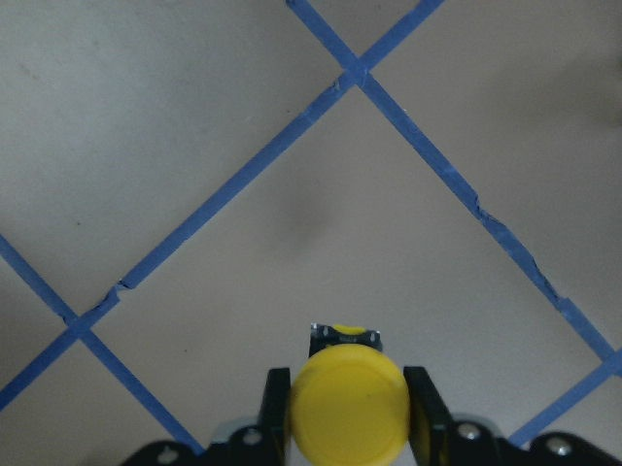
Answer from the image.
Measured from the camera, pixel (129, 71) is 10.9 inches away.
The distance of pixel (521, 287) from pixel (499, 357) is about 1.8 inches.
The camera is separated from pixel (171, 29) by 10.7 inches.
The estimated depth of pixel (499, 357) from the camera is 11.1 inches.
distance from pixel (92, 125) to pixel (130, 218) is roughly 2.5 inches
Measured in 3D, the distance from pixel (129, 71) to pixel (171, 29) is 1.4 inches.
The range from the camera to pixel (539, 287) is 10.9 inches.
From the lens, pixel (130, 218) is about 11.3 inches away.
